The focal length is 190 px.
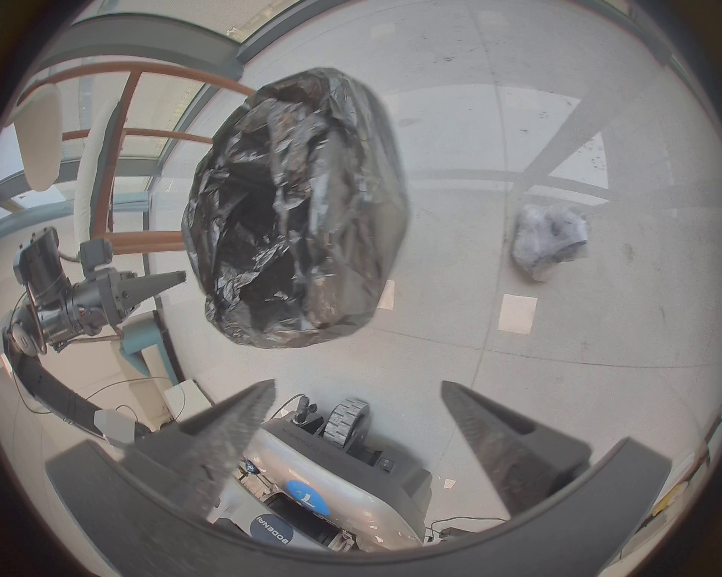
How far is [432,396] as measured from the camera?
37.3cm

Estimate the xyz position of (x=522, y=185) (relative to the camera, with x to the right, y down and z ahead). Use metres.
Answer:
(0.251, -0.164, 0.223)

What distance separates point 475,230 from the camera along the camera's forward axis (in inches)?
10.86

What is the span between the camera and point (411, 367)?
382 mm

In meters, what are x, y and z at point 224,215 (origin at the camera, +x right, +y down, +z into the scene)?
(-0.155, -0.086, 0.183)

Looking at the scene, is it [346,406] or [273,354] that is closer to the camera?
[346,406]

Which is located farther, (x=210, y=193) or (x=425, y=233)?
(x=425, y=233)

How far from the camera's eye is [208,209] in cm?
17.6

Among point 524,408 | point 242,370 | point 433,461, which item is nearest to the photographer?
point 524,408

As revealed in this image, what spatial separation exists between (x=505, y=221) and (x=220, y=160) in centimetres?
39.4

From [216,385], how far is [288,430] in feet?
4.017

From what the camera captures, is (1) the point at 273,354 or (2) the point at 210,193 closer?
(2) the point at 210,193

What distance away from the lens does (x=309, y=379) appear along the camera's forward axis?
0.544m

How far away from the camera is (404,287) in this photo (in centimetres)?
35.4

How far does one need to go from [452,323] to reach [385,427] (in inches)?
13.64

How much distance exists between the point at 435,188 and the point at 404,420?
0.506 m

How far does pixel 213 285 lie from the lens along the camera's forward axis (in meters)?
0.184

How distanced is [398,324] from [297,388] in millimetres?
439

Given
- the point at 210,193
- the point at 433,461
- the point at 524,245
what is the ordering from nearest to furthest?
1. the point at 210,193
2. the point at 524,245
3. the point at 433,461

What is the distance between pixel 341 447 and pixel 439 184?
1.715ft

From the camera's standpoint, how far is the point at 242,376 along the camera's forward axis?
0.796 meters

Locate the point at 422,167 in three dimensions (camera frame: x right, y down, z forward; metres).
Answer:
(0.103, -0.211, 0.289)

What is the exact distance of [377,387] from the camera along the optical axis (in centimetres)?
43.4
